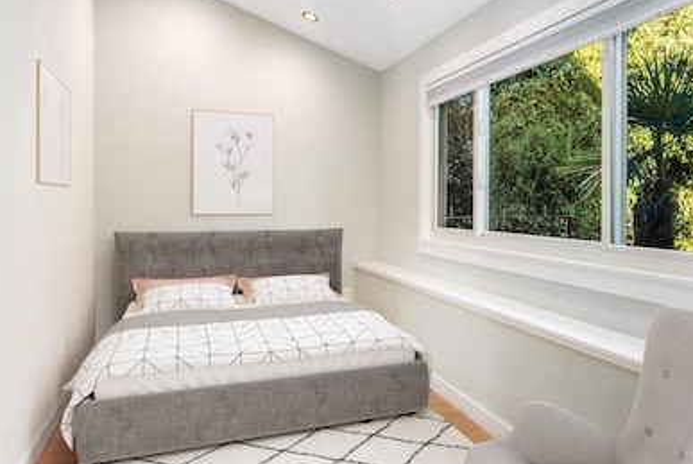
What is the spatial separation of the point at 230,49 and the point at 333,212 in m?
1.67

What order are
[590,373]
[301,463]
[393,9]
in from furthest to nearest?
1. [393,9]
2. [301,463]
3. [590,373]

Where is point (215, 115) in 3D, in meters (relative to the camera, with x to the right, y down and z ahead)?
(-1.08, -0.99, 4.45)

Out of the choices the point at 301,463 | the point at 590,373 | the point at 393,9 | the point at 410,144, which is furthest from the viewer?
the point at 410,144

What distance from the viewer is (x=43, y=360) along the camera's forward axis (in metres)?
2.79

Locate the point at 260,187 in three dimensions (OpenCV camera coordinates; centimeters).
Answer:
(-73, -40, 459)

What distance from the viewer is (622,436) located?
1.74 meters

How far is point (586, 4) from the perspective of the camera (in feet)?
7.40

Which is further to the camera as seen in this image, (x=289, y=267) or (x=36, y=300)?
(x=289, y=267)

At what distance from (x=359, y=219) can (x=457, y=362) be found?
1989 mm

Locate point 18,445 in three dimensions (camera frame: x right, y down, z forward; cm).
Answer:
(-140, 91, 243)

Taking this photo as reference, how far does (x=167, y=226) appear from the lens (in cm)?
442

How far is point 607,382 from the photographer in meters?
2.04

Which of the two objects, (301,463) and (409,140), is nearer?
(301,463)

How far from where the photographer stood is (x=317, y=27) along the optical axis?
4292 millimetres

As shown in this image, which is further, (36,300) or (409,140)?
(409,140)

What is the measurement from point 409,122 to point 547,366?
7.95ft

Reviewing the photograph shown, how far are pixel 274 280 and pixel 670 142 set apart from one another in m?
2.99

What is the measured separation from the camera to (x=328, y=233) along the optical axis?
4699 mm

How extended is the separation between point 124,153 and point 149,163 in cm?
20

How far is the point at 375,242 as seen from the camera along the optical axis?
16.1 feet

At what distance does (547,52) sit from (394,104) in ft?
6.69

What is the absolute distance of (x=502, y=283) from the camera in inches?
117
